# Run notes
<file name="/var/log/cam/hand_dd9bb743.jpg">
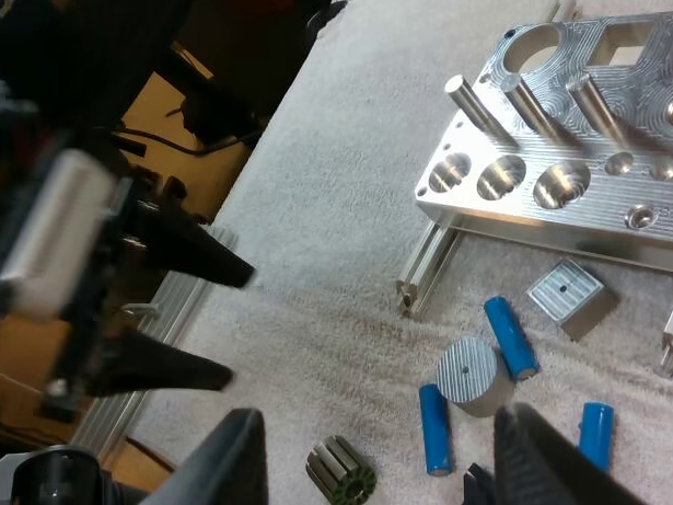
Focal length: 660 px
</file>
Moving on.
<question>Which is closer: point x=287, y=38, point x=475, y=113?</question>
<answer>point x=475, y=113</answer>
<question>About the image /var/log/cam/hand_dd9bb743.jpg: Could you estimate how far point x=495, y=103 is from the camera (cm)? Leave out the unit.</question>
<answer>55</answer>
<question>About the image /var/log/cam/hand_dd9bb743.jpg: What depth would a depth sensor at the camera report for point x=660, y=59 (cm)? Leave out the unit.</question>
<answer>46</answer>
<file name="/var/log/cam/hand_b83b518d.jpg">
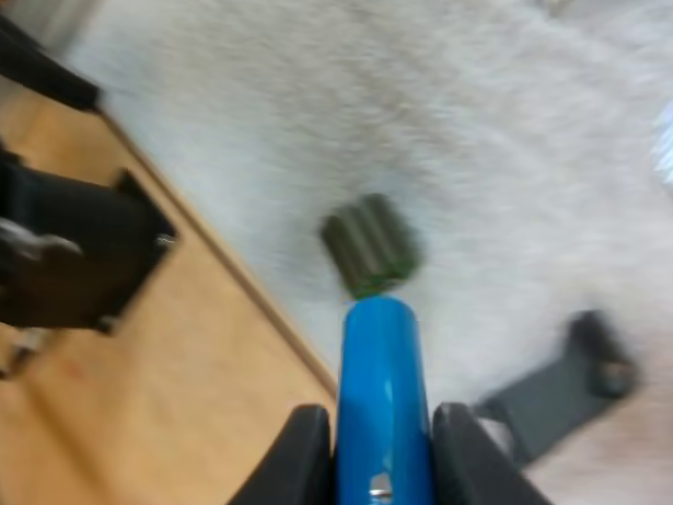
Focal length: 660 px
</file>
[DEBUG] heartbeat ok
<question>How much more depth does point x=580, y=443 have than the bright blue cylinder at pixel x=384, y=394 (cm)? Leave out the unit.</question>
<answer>18</answer>
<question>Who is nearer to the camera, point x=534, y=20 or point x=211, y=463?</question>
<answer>point x=534, y=20</answer>
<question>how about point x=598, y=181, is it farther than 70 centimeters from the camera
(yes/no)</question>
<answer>no</answer>
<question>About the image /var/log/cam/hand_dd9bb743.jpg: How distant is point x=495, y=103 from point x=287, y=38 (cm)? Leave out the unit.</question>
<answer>171</answer>
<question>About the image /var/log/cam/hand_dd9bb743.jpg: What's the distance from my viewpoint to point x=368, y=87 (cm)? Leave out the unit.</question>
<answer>80</answer>
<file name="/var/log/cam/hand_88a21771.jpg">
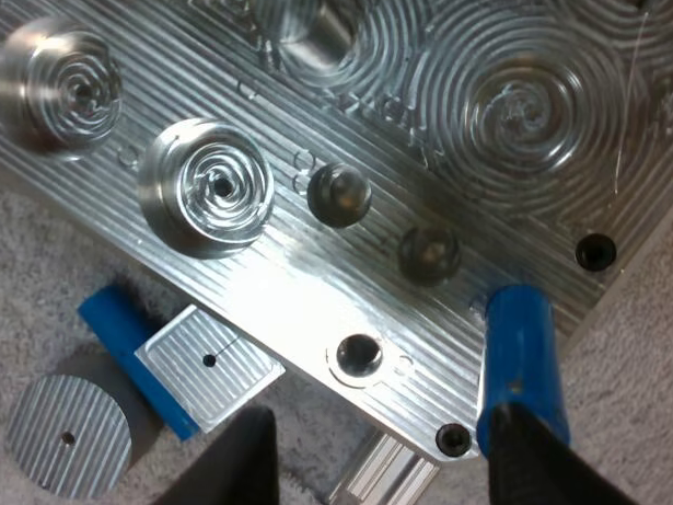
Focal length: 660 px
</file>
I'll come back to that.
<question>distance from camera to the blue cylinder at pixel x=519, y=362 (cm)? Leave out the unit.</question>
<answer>15</answer>
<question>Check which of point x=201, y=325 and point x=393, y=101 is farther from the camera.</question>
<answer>point x=201, y=325</answer>
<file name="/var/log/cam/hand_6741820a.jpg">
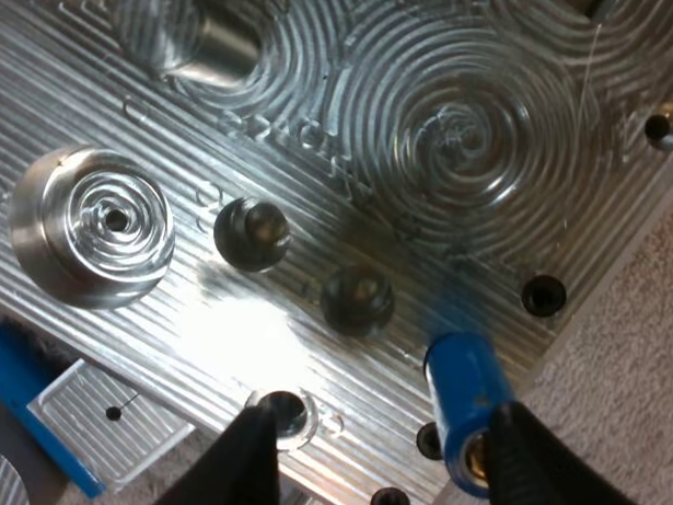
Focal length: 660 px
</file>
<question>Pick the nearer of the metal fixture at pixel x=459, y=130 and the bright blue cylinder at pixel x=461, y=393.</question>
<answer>bright blue cylinder</answer>
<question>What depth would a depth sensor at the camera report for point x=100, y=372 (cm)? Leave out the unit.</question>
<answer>21</answer>
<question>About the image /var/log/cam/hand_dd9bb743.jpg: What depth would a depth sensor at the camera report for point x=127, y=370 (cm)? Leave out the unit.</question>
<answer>35</answer>
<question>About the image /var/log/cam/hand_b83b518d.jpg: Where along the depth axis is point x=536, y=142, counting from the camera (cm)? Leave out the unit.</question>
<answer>32</answer>
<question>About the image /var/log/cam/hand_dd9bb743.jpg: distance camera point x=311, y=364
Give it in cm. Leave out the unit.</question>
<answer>62</answer>
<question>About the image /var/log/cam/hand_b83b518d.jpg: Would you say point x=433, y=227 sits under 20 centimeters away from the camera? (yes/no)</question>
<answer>no</answer>
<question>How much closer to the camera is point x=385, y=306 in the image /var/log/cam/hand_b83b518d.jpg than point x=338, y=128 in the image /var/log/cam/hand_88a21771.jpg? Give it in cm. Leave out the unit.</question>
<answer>5</answer>
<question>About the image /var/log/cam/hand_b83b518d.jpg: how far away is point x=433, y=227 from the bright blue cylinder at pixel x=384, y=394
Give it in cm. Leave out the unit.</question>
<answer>23</answer>
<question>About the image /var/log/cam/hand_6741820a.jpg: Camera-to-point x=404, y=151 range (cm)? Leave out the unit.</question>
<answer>16</answer>
